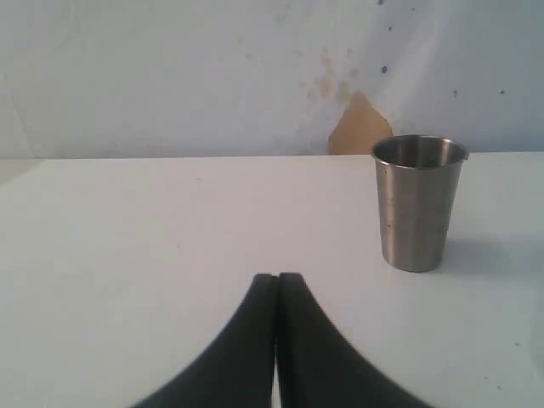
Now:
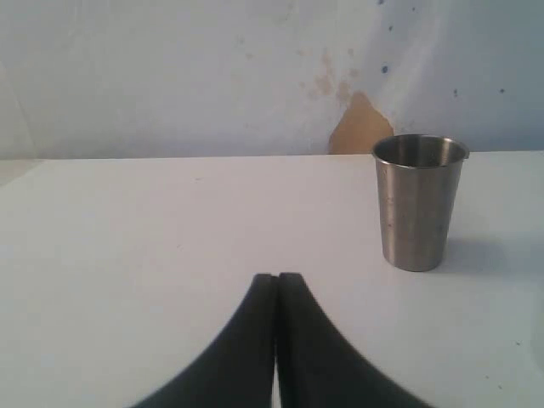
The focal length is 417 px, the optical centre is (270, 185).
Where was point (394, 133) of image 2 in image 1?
[394, 133]
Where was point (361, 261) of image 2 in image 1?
[361, 262]
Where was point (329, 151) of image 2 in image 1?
[328, 152]
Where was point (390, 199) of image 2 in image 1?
[390, 200]
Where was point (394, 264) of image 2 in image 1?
[394, 265]
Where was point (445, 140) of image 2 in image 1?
[445, 141]
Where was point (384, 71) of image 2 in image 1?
[384, 72]
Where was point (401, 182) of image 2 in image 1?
[401, 182]
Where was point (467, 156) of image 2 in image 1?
[466, 157]
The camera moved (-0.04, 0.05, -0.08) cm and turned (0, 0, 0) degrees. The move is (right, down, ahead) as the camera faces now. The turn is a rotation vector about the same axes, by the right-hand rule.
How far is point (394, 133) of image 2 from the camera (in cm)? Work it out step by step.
In image 1: (394, 133)
Lens distortion: small
Without the rotation = (394, 133) rotated by (0, 0, 0) degrees = (394, 133)
Parallax in x = 394 - 394 = 0 px, too small to triangulate
Depth by eye: about 74.0 cm
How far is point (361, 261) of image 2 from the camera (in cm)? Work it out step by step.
In image 1: (361, 262)
Lens distortion: small
Without the rotation = (361, 262) rotated by (0, 0, 0) degrees = (361, 262)
Parallax in y = 262 - 261 = 1 px, too small to triangulate
Depth by eye: about 45.2 cm
